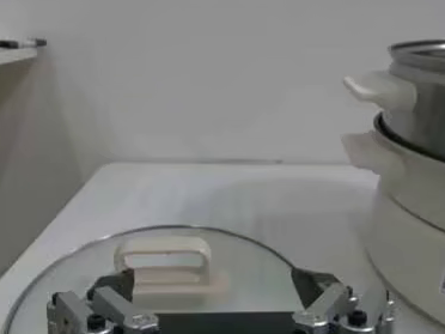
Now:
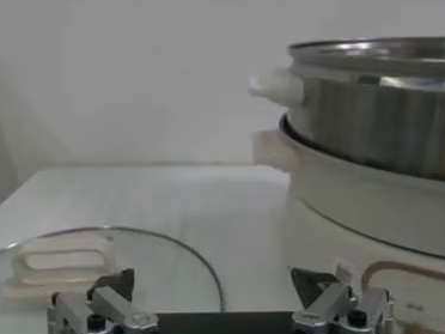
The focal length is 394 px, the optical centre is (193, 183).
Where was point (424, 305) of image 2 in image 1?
out of view
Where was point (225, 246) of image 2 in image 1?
[305, 247]
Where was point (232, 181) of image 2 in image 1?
[299, 180]
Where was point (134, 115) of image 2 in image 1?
[199, 112]
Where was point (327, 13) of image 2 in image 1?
[404, 10]
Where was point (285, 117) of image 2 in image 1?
[380, 118]
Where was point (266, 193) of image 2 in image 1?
[336, 194]
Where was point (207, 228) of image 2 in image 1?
[283, 228]
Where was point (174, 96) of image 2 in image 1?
[240, 94]
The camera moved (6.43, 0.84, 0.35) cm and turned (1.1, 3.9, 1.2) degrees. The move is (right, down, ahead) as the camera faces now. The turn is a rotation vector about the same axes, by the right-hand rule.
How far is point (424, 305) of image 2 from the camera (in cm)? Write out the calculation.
Same point in image 1: out of view, so can't triangulate
Depth ≈ 28.2 cm
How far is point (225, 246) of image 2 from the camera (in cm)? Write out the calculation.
Same point in image 1: (305, 247)
Lens distortion: small
Without the rotation = (305, 247) rotated by (-1.1, -3.9, -1.2) degrees = (278, 252)
Disparity in x = 278 − 225 = 53 px
Pixels from centre = 278 − 193 = 85 px
Depth = (focal length × move right − pixels from centre × move ahead) / disparity = (394 × 6.43 − 85 × 0.35) / 53 = (2533.42 − 29.75) / 53 = 2503.67 / 53 = 47.2 cm
